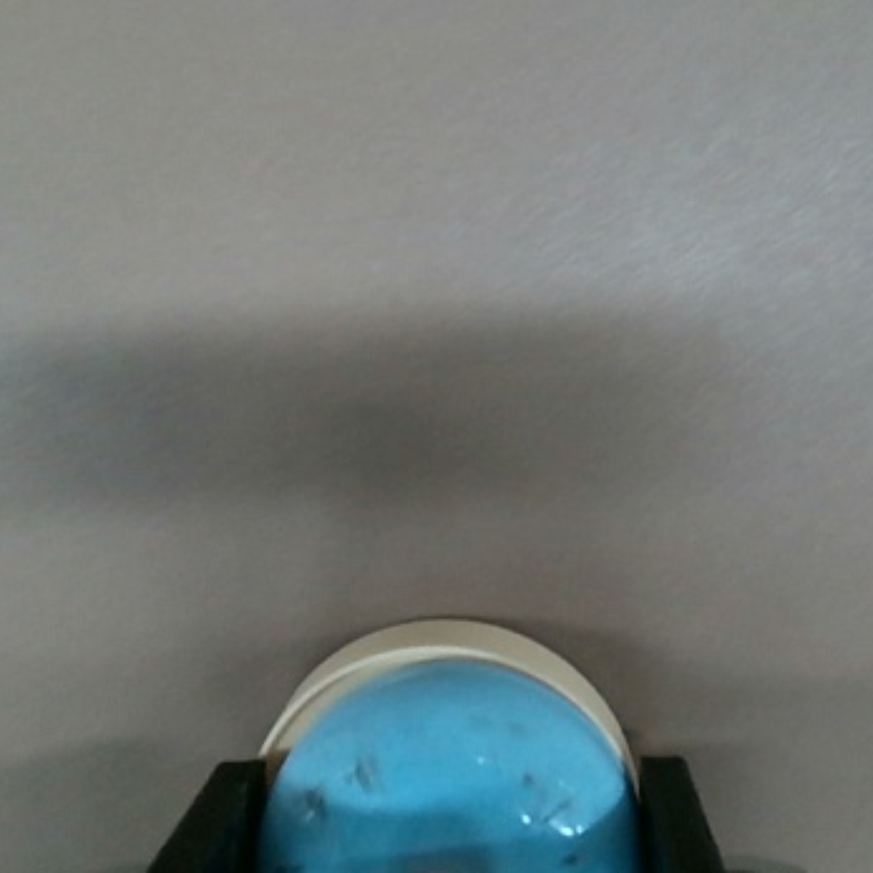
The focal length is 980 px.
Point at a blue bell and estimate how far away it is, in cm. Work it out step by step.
Pixel: (451, 844)
Edge pixels: (260, 852), (640, 852)
Apparent size = 640 - 260 = 380 px
Real size ≈ 5.3 cm
Depth = focal length × real size / apparent size = 980 × 5.3 / 380 = 13.7 cm
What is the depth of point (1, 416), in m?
0.16
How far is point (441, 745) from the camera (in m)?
0.13
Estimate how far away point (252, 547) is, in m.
0.16
